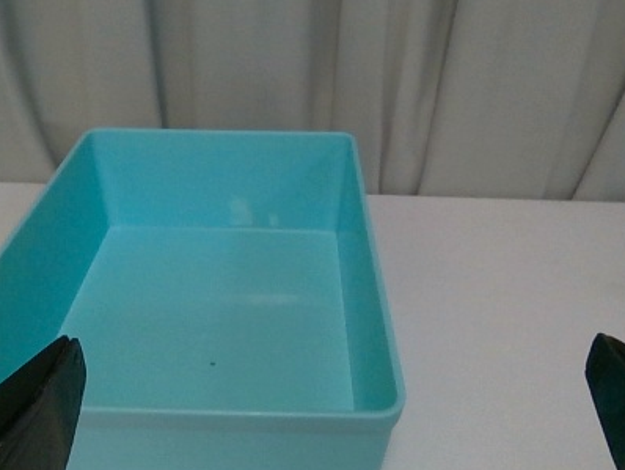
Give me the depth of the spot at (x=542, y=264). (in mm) 592mm
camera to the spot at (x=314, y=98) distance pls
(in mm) 585mm
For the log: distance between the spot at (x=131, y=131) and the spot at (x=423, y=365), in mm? 309mm
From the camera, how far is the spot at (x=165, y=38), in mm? 555mm
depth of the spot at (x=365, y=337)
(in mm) 402mm
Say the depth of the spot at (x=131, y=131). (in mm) 535mm
